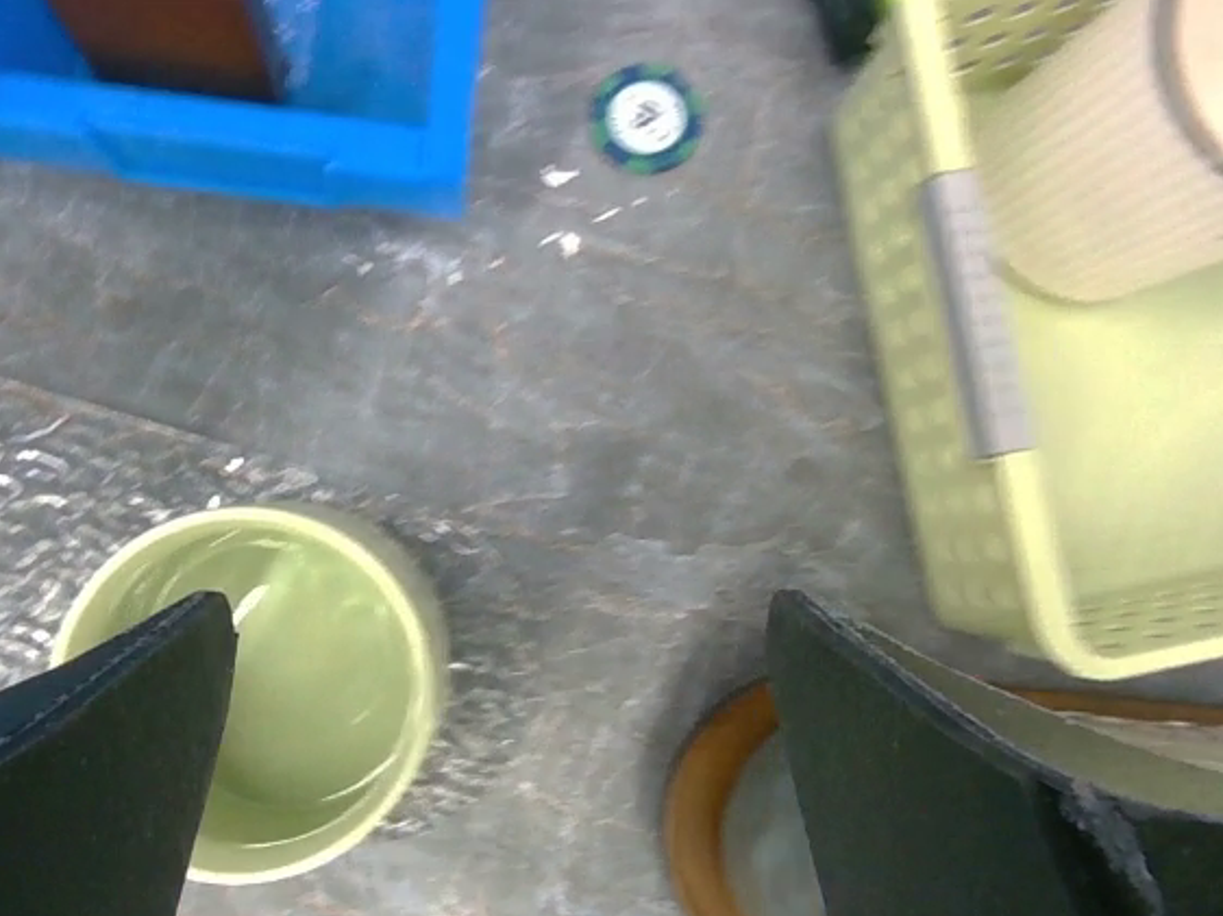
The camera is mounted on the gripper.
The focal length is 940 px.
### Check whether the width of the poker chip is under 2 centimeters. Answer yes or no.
No

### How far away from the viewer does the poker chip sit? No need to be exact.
34 centimeters

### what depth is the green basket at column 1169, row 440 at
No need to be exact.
34 centimeters

